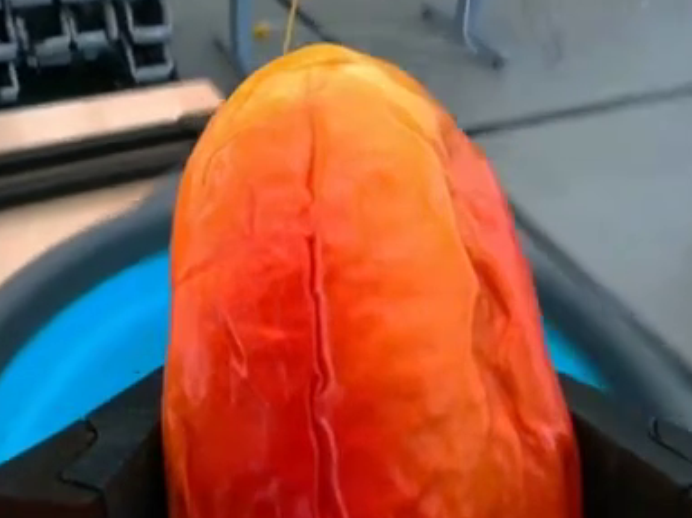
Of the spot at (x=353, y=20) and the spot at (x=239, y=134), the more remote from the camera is the spot at (x=353, y=20).
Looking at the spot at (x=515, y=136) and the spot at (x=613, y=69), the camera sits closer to the spot at (x=515, y=136).
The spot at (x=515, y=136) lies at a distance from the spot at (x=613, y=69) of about 0.90 m.
